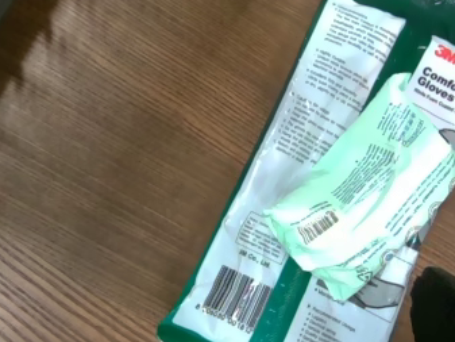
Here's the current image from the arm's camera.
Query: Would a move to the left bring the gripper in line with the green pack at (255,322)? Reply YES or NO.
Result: NO
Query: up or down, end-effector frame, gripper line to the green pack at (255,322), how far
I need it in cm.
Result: down: 14.7
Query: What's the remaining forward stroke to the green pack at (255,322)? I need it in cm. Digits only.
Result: 12.3
